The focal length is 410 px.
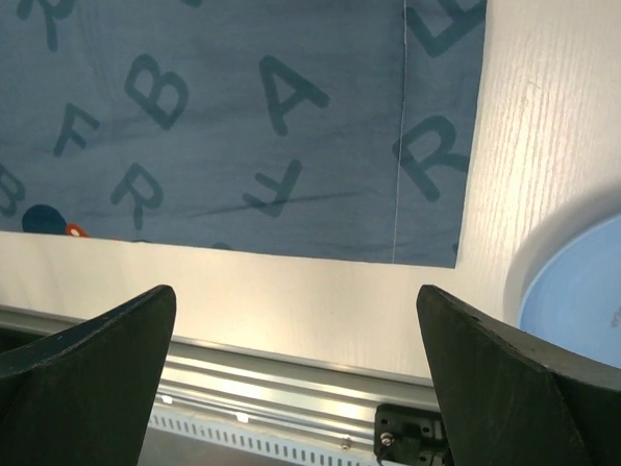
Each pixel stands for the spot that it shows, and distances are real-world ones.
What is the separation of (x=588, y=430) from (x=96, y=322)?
4.12 inches

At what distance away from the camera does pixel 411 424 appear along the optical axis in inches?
15.91

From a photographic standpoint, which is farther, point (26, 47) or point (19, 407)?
point (26, 47)

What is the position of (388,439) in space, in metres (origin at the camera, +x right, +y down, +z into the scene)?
(0.080, 0.213, 0.418)

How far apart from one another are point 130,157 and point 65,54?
10.1cm

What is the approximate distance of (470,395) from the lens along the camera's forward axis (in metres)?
0.104

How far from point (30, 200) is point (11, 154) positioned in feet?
0.164

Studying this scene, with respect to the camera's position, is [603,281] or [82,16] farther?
[82,16]

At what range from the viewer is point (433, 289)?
0.446 ft

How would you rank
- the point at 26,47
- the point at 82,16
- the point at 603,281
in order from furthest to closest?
1. the point at 26,47
2. the point at 82,16
3. the point at 603,281

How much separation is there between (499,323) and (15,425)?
0.346ft

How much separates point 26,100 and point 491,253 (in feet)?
1.443

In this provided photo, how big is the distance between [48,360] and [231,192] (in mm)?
289

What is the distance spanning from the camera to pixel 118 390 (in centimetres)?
10.2

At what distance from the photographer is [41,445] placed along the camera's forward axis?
7.2cm

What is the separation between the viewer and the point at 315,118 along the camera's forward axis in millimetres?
314

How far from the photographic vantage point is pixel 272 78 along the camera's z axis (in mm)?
311

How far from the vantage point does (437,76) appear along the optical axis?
28.0cm

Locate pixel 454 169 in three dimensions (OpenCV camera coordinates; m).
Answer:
(0.106, -0.047, 0.300)

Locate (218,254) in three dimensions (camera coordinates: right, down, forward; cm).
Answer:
(-8.9, 2.1, 39.5)

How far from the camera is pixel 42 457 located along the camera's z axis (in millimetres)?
72

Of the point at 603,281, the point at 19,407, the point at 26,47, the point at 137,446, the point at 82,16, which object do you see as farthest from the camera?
the point at 26,47
